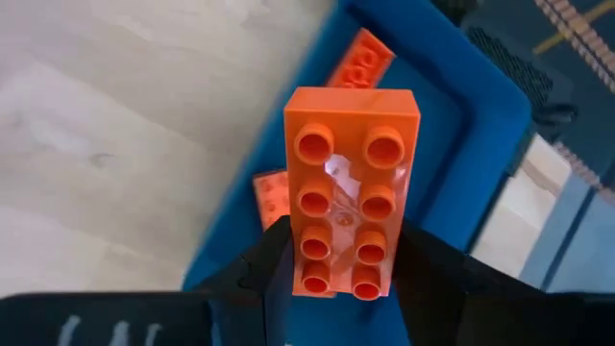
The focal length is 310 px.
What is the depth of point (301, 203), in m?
0.079
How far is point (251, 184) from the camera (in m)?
0.251
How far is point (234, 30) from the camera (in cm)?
23.2
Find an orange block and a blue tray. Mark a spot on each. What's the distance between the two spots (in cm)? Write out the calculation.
Orange block: pixel (351, 126), depth ~ 7.0 cm
Blue tray: pixel (473, 104), depth ~ 28.2 cm
Gap across the image ~ 15.0 cm
Depth gap = 28.2 - 7.0 = 21.2 cm
Distance = sqrt(gap across the image**2 + depth gap**2) = sqrt(15.0**2 + 21.2**2) = 26.0 cm
